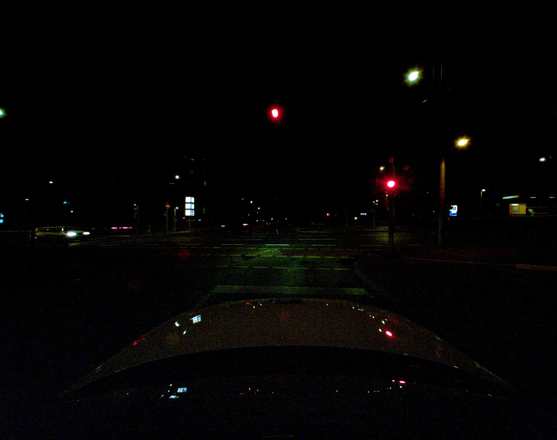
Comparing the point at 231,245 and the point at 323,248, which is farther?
the point at 231,245

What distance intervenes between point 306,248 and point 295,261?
4.01m

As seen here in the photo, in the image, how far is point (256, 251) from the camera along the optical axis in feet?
34.1

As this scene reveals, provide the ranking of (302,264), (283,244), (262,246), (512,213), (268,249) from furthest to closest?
(512,213), (283,244), (262,246), (268,249), (302,264)

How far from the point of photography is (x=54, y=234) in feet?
65.2

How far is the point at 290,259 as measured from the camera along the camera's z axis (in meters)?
8.24

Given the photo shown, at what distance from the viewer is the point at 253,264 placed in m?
7.55

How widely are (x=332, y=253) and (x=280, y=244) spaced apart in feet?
15.0

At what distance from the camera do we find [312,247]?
482 inches

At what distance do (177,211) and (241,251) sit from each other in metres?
56.3

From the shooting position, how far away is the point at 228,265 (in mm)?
7204

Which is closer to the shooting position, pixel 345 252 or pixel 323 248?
pixel 345 252

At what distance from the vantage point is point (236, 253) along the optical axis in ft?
32.6

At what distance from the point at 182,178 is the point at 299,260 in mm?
61095

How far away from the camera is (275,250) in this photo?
10967mm

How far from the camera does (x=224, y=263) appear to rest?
7469 millimetres

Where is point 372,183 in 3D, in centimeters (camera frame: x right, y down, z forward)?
(2094, -816, 4831)

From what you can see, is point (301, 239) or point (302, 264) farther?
point (301, 239)

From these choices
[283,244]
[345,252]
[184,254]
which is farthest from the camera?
[283,244]

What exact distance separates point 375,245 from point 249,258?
8.42m

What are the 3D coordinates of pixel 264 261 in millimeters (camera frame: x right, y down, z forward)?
(-667, 1607, 7952)

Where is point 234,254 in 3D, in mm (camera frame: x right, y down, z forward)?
(-2184, 1608, 9482)

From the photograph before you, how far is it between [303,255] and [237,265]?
3217mm
